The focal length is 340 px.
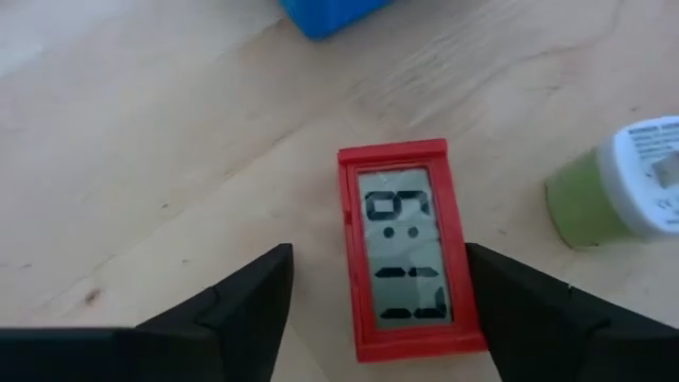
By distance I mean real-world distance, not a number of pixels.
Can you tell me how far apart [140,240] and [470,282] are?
0.105 m

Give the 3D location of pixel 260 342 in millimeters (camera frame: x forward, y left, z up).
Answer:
(78, 19, -34)

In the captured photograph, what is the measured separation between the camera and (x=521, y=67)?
0.127 metres

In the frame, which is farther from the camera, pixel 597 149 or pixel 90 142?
pixel 90 142

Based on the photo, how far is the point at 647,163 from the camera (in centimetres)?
8.1

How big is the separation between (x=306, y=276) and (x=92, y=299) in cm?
7.0

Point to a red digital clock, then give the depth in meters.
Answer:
(408,249), 0.091 meters

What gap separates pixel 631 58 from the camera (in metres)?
0.126

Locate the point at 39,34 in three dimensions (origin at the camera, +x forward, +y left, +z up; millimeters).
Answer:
(142, 126, 67)

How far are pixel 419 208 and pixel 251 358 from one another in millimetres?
55

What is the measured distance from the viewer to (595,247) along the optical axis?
0.352 feet

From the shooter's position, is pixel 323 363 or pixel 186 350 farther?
pixel 323 363

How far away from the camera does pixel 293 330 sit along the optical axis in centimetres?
10.5

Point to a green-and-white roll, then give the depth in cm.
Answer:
(621, 185), 8.4 cm

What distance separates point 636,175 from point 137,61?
169 millimetres

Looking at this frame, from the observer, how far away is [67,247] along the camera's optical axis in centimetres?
11.5

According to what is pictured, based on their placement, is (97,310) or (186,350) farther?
(97,310)

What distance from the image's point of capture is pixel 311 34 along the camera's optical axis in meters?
0.131

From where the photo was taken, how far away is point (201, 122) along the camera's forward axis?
0.127 m
